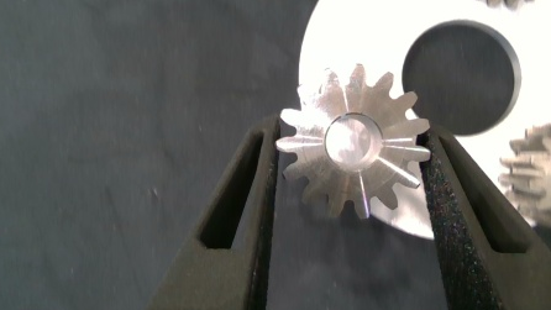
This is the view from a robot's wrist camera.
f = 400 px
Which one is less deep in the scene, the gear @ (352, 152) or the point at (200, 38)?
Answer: the gear @ (352, 152)
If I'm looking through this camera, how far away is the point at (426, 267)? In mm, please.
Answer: around 174 mm
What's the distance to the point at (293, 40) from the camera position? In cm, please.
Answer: around 18.1 cm
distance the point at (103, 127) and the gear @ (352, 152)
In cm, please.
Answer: around 13.1 cm
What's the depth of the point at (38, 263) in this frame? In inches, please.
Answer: around 7.7 in
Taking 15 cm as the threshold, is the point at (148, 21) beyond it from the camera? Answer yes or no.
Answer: yes
